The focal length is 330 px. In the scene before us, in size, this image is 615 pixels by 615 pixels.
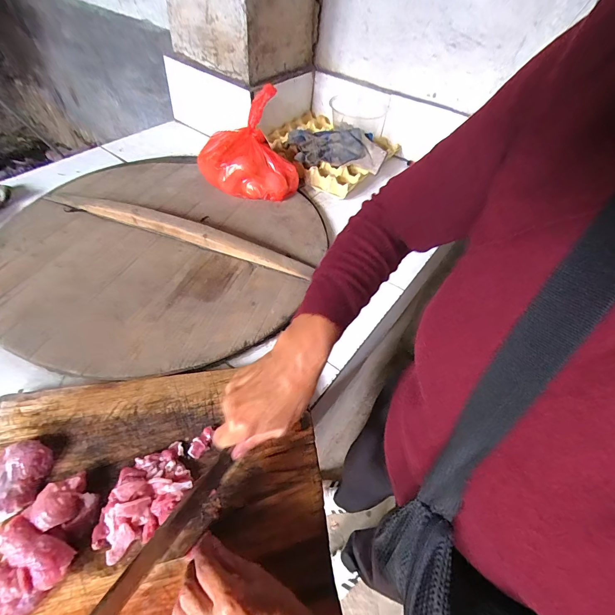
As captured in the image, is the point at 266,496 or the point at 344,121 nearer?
the point at 266,496

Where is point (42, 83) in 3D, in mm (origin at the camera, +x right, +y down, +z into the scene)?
(-1454, -1231, 1801)

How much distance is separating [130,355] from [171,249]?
222 millimetres

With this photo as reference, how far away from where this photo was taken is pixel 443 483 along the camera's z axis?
0.235 meters

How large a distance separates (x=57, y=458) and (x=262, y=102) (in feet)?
2.149

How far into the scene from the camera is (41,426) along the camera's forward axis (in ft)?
1.282

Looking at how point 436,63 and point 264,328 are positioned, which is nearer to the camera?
point 264,328

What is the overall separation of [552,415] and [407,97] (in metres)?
0.863

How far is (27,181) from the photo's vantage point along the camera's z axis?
0.713m

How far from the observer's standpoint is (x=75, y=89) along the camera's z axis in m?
1.576

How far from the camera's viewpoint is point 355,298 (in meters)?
0.331

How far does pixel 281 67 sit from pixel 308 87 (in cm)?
9.7

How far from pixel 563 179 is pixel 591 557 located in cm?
17.5

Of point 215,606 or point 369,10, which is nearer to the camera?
point 215,606

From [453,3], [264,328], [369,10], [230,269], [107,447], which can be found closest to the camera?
[107,447]

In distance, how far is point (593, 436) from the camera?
0.470 ft

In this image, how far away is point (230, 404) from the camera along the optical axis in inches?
11.07

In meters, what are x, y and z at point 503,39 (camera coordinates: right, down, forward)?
(0.390, -0.534, 0.654)

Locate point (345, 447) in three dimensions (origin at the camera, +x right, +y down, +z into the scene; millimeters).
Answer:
(132, 491, 1151)

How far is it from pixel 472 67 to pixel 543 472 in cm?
83.9

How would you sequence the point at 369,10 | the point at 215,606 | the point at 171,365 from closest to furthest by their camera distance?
the point at 215,606, the point at 171,365, the point at 369,10

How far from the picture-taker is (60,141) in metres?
2.038

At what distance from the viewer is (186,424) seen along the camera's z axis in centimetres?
40.0
